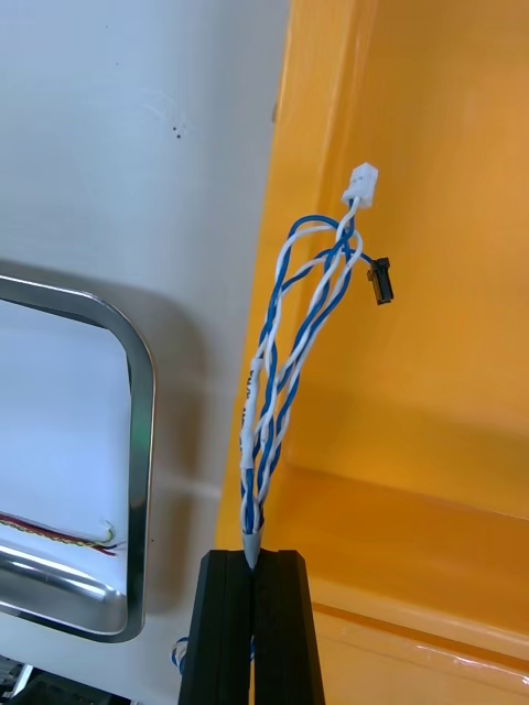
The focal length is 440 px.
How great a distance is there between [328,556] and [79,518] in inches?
7.22

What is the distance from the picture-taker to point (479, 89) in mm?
158

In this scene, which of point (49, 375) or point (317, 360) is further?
point (49, 375)

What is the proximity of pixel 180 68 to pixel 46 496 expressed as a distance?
266 mm

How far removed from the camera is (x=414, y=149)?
17.0 centimetres

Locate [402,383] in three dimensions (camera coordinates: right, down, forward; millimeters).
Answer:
(71, 15, 210)

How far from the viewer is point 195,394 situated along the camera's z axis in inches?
9.40

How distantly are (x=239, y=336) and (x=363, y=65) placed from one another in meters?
0.125

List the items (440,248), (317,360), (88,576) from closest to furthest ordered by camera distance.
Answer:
(440,248), (317,360), (88,576)

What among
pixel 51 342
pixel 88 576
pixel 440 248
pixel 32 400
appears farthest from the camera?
pixel 88 576

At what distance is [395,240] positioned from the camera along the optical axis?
0.185 metres

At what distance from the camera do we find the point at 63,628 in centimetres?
30.0

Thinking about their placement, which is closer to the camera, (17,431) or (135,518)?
(135,518)

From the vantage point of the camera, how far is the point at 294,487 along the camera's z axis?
0.229 meters

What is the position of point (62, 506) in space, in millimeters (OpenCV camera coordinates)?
(-130, 104, 292)

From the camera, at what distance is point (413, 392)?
21.1 centimetres

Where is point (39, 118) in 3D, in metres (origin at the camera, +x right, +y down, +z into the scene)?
(-0.098, -0.106, 0.195)

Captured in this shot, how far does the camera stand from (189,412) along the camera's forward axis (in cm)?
24.5

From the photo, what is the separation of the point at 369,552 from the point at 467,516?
0.065 meters

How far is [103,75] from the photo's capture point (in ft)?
0.598

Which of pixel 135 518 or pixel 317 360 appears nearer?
pixel 317 360

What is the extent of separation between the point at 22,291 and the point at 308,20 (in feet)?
0.504

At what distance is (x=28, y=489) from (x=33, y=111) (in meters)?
0.231
